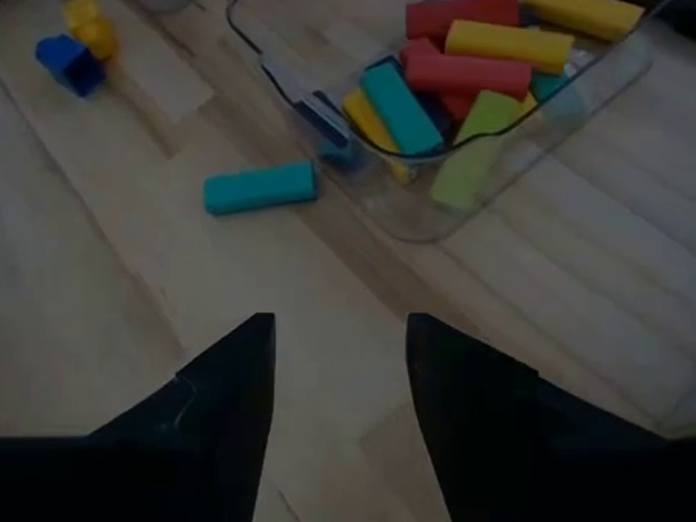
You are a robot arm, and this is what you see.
[request] Would a robot be mistaken if it reported that the blue block seen at <253, 190> appears left of the green block seen at <462, 177> in the camera image?
[reply] No.
[request] The arm sets a ruler down so it separates the green block seen at <462, 177> from the blue block seen at <253, 190>. Which side of the ruler is the blue block seen at <253, 190> on in the image, left or right?
[reply] Left.
